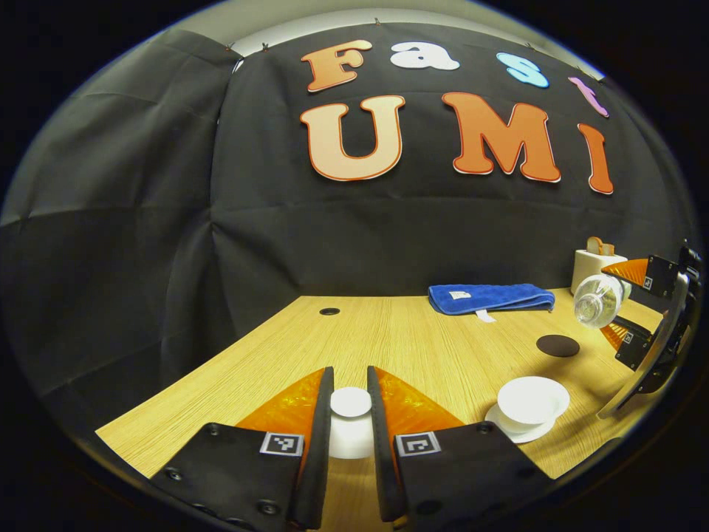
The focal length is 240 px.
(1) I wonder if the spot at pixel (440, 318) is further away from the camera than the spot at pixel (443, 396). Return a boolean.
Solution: true
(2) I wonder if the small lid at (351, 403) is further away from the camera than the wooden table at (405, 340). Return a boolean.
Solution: false
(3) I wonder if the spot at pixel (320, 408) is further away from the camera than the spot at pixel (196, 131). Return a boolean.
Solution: false
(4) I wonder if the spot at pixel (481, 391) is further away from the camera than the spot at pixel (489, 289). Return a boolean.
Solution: false
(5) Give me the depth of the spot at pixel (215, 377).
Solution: roughly 28.5 cm
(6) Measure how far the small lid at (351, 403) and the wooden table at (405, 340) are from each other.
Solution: roughly 37.8 cm
